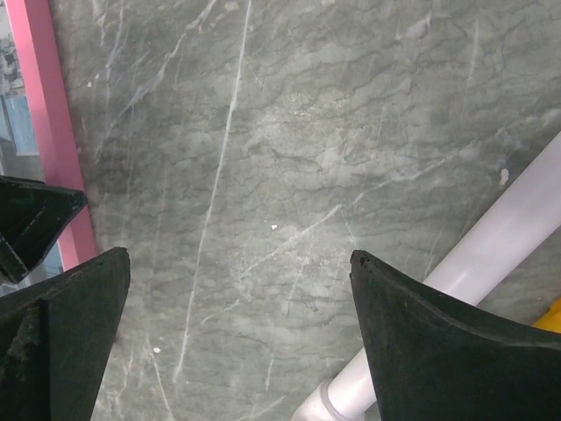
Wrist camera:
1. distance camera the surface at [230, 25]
around 0.22 meters
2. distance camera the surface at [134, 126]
around 0.27 meters
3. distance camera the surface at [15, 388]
around 0.07 meters
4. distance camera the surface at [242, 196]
around 0.25 meters
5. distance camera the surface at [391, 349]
around 0.11 meters
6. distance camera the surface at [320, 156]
around 0.23 meters
